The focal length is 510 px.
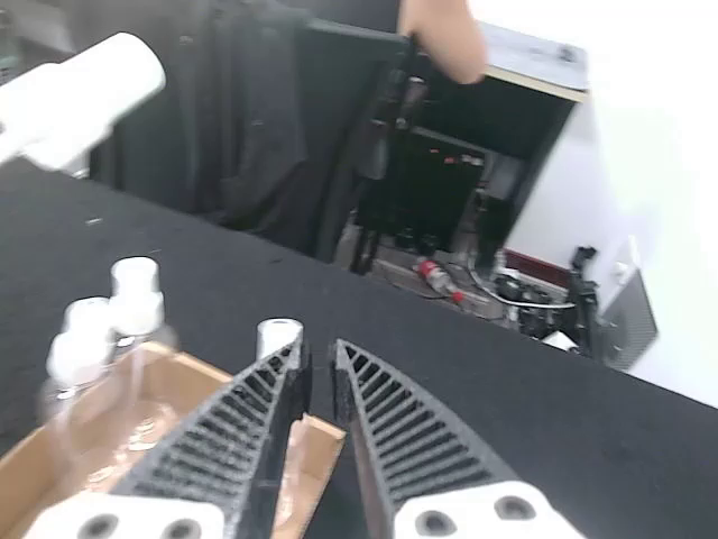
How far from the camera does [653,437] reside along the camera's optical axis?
0.42 meters

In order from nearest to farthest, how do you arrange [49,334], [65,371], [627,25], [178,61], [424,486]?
[424,486] < [65,371] < [49,334] < [178,61] < [627,25]

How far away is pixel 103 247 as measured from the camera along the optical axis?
475mm

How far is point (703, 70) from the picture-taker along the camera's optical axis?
1.13 metres

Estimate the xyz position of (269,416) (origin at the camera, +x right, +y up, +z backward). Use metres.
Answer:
(-0.016, -0.030, -0.100)

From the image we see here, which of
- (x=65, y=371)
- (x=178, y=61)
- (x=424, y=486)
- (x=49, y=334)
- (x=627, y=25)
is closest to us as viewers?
(x=424, y=486)

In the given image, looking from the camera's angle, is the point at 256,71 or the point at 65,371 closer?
the point at 65,371

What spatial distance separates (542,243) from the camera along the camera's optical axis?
1653mm

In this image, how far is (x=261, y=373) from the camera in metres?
0.11

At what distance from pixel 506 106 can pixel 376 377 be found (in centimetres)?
139.5

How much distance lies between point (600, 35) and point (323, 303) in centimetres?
123.9

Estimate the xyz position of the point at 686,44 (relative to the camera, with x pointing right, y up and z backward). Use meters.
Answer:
(0.781, 0.514, -1.187)

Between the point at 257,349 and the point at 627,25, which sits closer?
the point at 257,349

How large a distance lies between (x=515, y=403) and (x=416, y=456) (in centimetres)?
35.9

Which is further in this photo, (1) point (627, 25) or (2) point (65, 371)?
(1) point (627, 25)

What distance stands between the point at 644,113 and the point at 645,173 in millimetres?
150

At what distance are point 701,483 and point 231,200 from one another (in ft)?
2.05

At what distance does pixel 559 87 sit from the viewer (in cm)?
117.6

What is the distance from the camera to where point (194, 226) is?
0.52 meters

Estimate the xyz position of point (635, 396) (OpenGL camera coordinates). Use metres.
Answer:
(0.248, -0.116, -0.448)

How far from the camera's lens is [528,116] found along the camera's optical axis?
1.36m

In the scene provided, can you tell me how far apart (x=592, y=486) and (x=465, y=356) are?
0.442 feet

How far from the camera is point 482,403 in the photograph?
413 mm
